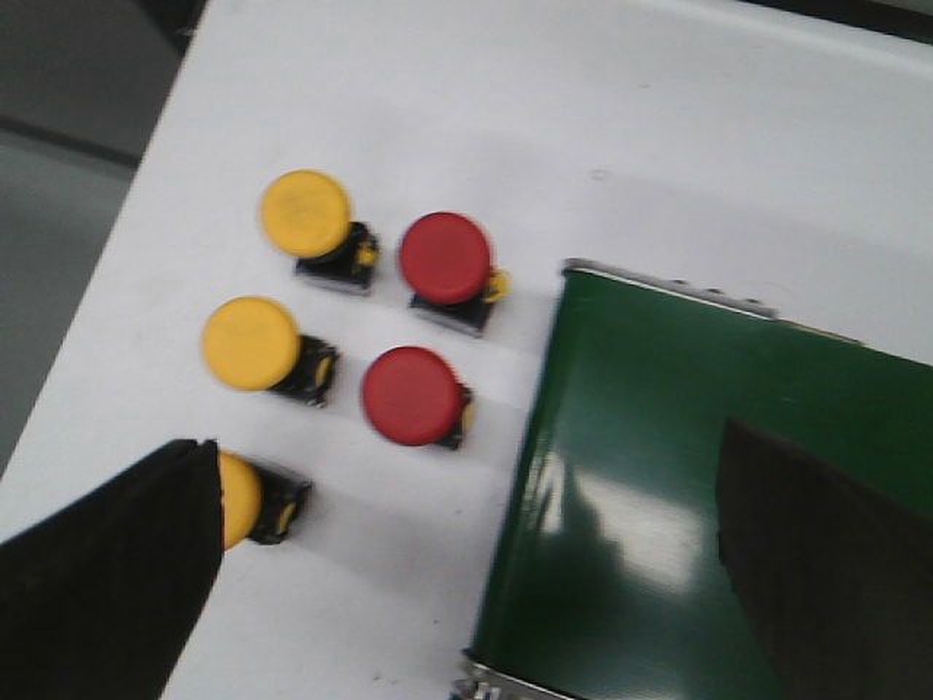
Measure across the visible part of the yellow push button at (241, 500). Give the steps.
Real size: about 2.8 cm
Edge pixels: (239, 459), (243, 537)
Size in pixels = sqrt((243 - 239)^2 + (537 - 459)^2) = 78 px
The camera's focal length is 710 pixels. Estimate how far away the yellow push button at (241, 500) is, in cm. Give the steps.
Distance from the camera = focal length * real size / size in pixels = 710 * 2.8 / 78 = 25.5 cm
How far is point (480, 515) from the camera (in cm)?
32.7
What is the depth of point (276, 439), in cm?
34.2
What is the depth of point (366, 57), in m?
0.390
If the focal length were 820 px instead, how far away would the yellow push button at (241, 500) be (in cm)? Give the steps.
Distance from the camera = focal length * real size / size in pixels = 820 * 2.8 / 78 = 29.4 cm
